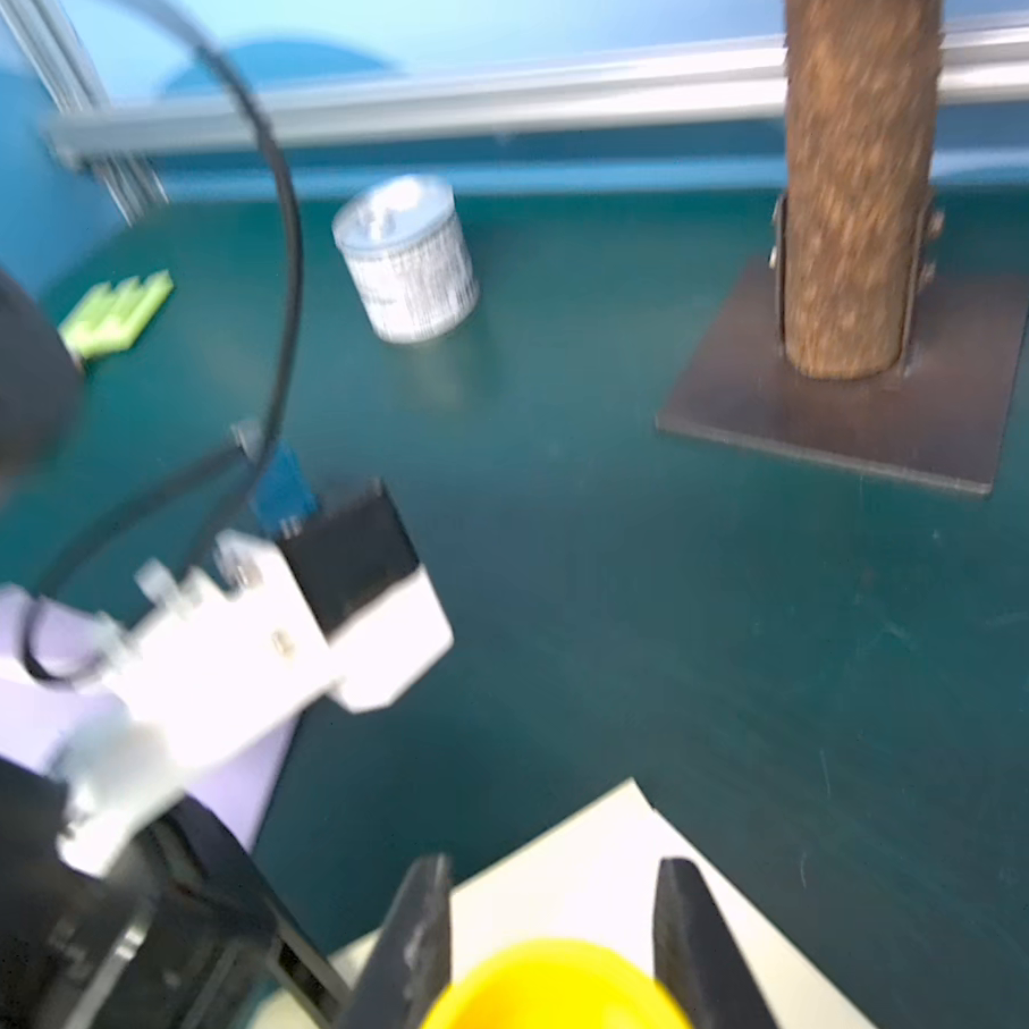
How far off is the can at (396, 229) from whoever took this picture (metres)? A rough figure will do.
0.46

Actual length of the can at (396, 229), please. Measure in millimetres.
110

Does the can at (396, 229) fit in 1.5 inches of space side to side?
No.

